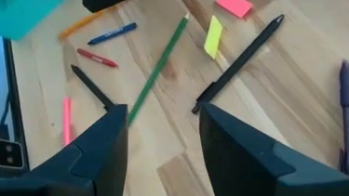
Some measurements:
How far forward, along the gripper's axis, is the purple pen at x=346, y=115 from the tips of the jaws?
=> That'd be 132 millimeters.
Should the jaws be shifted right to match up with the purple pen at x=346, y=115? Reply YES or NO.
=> YES
